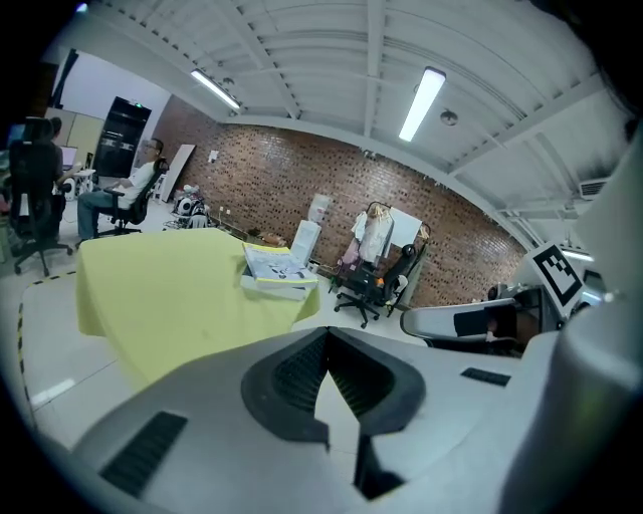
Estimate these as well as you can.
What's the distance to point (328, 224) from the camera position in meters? 2.67
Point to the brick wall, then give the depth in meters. (301, 191), 2.67 m
